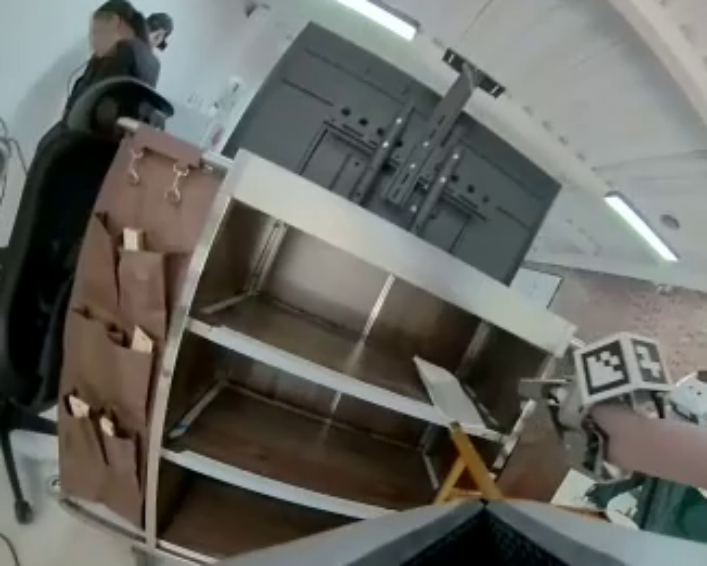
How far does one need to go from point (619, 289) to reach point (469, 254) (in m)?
4.574

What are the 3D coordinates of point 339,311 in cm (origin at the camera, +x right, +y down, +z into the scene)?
(-4.4, 8.5, 104.6)

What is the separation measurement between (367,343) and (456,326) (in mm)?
306

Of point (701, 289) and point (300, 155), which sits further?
point (701, 289)

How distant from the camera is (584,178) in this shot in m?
2.979

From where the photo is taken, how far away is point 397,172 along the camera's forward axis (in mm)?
1107

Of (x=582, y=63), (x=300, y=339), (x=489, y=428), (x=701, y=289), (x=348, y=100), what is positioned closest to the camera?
(x=489, y=428)

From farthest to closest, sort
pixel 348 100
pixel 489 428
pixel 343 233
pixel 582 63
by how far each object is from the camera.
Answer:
pixel 582 63
pixel 348 100
pixel 489 428
pixel 343 233

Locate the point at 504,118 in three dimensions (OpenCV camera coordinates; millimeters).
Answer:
(1332, -1685, 2903)

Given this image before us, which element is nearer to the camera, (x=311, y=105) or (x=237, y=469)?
(x=237, y=469)

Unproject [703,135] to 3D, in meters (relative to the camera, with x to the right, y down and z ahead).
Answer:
(2.402, -1.314, 1.477)

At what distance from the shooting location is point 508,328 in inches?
23.64

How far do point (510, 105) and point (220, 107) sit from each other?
2.596 meters

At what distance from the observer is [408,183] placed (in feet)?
3.636

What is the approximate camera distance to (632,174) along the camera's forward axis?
2.500m

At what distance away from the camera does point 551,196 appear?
48.03 inches

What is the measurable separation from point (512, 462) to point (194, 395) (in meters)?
0.856

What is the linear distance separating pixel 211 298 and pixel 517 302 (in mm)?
641

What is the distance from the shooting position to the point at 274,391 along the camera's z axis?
105.6 cm

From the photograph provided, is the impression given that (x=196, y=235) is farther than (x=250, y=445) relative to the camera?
No

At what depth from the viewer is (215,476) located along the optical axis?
26.67 inches

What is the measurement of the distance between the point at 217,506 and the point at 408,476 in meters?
0.578

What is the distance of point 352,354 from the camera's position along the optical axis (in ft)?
2.766
